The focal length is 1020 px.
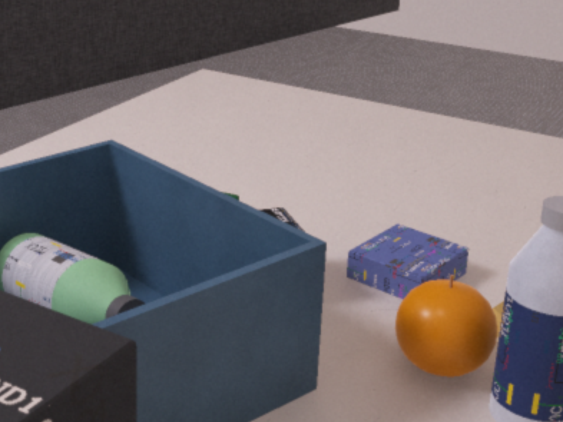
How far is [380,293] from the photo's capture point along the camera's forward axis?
906 mm

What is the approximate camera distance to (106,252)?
91.4cm

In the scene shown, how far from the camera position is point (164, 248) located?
854mm

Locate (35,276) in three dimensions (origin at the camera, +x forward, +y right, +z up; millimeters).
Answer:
(766, -188, -51)

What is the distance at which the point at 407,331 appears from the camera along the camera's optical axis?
771 millimetres

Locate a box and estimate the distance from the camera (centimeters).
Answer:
[406, 261], 90.6 centimeters

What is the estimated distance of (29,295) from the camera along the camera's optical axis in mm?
771

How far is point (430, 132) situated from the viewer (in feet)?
4.263

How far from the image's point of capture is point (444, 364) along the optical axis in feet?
2.504

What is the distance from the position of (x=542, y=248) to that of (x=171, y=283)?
314mm

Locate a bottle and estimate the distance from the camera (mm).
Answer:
(547, 324), 693 mm

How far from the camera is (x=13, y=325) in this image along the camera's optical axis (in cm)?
27.4

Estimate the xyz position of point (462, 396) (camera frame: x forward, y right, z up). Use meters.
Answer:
(0.770, 0.130, -0.135)
